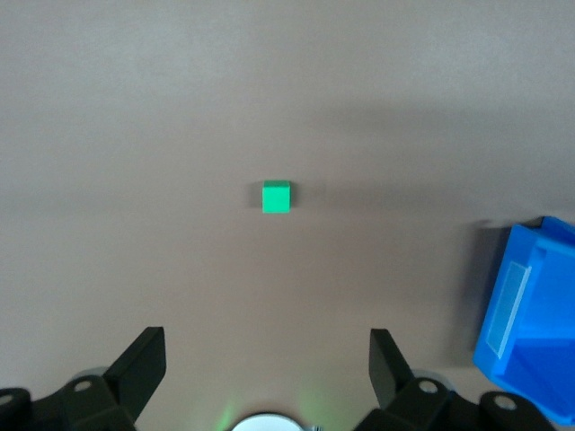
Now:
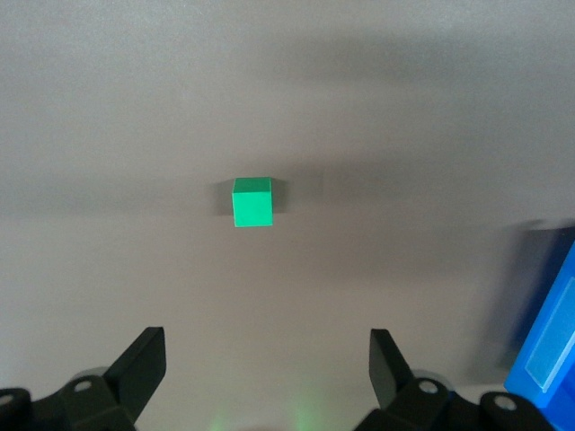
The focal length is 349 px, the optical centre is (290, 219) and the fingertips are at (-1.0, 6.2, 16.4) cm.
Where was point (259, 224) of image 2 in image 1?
[280, 211]
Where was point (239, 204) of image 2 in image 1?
[267, 195]
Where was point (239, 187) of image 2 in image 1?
[268, 184]
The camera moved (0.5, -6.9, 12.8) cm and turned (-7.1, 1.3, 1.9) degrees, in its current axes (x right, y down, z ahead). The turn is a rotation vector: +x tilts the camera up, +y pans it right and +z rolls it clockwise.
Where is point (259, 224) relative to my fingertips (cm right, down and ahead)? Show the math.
Same point in image 1: (280, 211)
Lens distortion: small
With the camera's turn undone = (280, 211) rotated by (7.1, -1.3, -1.9) degrees = (271, 168)
Shift in y = 168 - 224 = -56 px
Pixels from centre = 168 - 219 = -51 px
Depth = (focal length * move down - pixels from centre * move ahead) / shift = (349 * (-6.9) - (-51) * 12.8) / (-56) = (-2408.1 - (-652.8)) / (-56) = -1755.3 / (-56) = 31.3 cm
Right of the camera = (x - centre x) * depth / focal length = (259 - 290) * 31.3 / 349 = -2.8 cm
Down from the camera = (y - centre y) * depth / focal length = (224 - 219) * 31.3 / 349 = 0.4 cm
Offset = (right, down, depth) - fingertips = (-2.8, 0.4, 31.3) - (-1.0, 6.2, 16.4) = (-1.8, -5.8, 14.9) cm
Is that point where the fingertips would close? no
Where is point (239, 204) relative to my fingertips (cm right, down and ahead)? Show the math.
Same point in image 1: (267, 195)
Lens distortion: small
With the camera's turn undone = (267, 195) rotated by (7.1, -1.3, -1.9) degrees = (257, 152)
Shift in y = 152 - 204 = -52 px
Pixels from centre = 152 - 219 = -67 px
Depth = (focal length * move down - pixels from centre * move ahead) / shift = (349 * (-6.9) - (-67) * 12.8) / (-52) = (-2408.1 - (-857.6)) / (-52) = -1550.5 / (-52) = 29.8 cm
Right of the camera = (x - centre x) * depth / focal length = (239 - 290) * 29.8 / 349 = -4.4 cm
Down from the camera = (y - centre y) * depth / focal length = (204 - 219) * 29.8 / 349 = -1.3 cm
Offset = (right, down, depth) - fingertips = (-4.4, -1.3, 29.8) - (-1.0, 6.2, 16.4) = (-3.4, -7.5, 13.4) cm
Is that point where the fingertips would close? no
